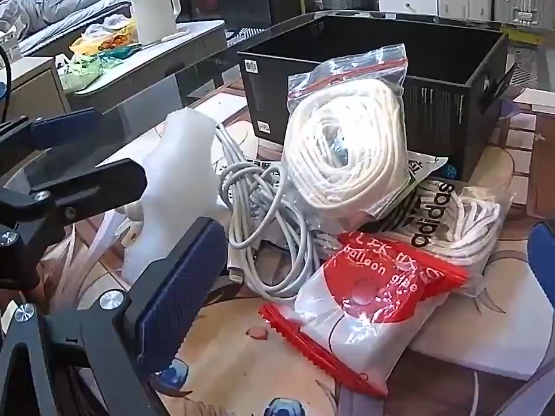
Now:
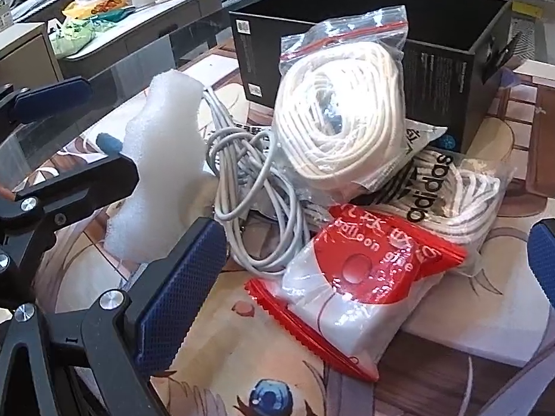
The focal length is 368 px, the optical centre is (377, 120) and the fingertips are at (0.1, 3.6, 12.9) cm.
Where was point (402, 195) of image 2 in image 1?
[406, 223]
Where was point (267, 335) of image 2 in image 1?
[281, 357]
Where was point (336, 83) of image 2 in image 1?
[341, 118]
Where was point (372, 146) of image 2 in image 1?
[376, 177]
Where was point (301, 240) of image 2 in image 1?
[312, 267]
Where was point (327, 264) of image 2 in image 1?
[337, 287]
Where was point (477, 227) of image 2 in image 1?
[479, 250]
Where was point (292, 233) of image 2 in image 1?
[303, 260]
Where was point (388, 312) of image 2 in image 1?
[396, 331]
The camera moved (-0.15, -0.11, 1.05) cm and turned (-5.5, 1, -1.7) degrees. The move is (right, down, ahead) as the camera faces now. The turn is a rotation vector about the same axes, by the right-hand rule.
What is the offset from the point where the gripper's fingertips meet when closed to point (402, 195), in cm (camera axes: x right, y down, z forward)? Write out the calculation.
In image 1: (406, 223)
Lens distortion: too large to triangulate
Depth ≈ 16.5 cm
Right of the camera = (x − centre x) × depth / focal length = (402 − 377) × 16.5 / 368 = 1.1 cm
Down from the camera = (y − centre y) × depth / focal length = (195 − 120) × 16.5 / 368 = 3.4 cm
Offset = (right, down, depth) − fingertips = (1.1, 3.4, 16.5) − (0.1, 3.6, 12.9) = (1.0, -0.2, 3.6) cm
Is that point where the fingertips would close? no
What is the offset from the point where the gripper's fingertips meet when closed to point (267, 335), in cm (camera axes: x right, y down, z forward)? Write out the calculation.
In image 1: (281, 357)
Lens distortion: too large to triangulate
Depth ≈ 12.7 cm
Right of the camera ≈ -4.5 cm
Down from the camera ≈ 8.8 cm
Offset = (right, down, depth) − fingertips = (-4.5, 8.8, 12.7) − (0.1, 3.6, 12.9) = (-4.6, 5.2, -0.2) cm
Is that point where the fingertips would close? no
